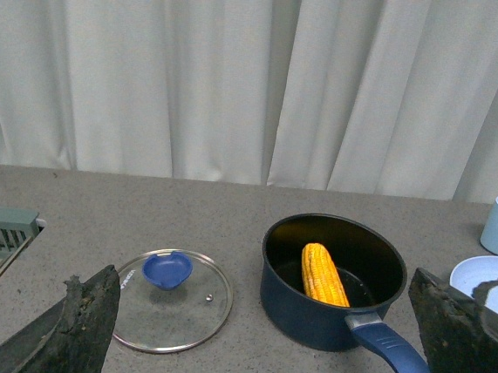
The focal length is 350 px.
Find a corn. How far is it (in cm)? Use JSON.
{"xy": [320, 276], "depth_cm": 42.7}
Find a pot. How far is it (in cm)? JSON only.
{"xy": [371, 266], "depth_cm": 47.3}
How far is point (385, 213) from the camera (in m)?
0.670
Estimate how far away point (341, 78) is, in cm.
60.9
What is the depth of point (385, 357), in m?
0.301
